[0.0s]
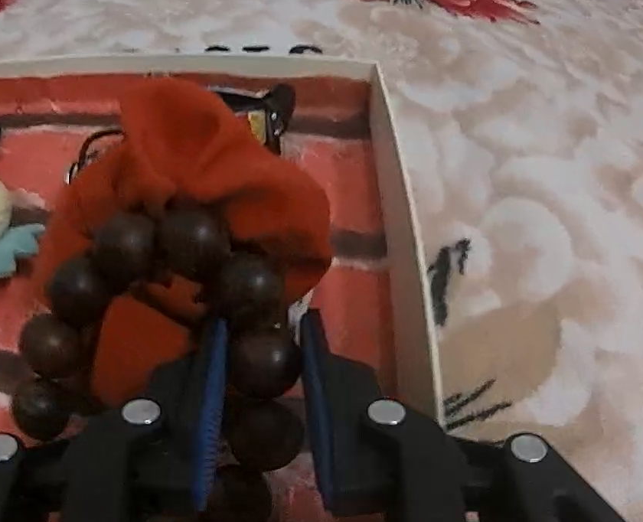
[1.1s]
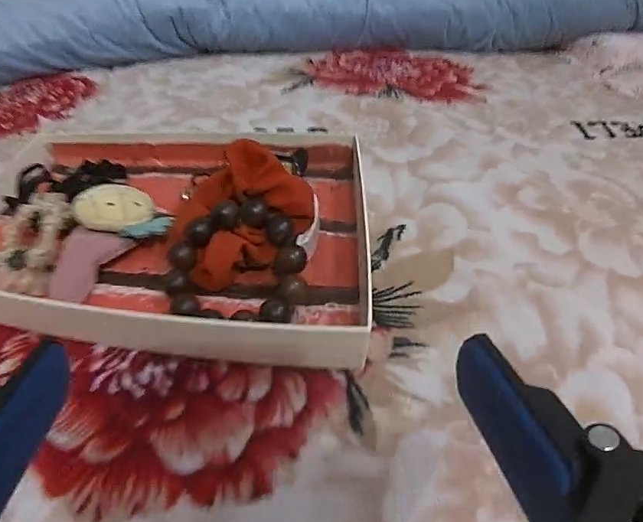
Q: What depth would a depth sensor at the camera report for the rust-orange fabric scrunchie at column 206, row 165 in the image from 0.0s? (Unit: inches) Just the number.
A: 4.4
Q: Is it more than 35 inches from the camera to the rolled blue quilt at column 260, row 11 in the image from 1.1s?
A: No
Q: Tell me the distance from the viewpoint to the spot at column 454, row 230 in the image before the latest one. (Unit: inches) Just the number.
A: 7.9
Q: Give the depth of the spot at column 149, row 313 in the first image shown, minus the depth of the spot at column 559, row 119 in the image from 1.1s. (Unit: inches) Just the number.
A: -16.2
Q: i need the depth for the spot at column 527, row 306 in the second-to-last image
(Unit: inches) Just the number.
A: 6.9
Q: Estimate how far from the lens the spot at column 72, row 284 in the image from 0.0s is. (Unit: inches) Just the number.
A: 4.3
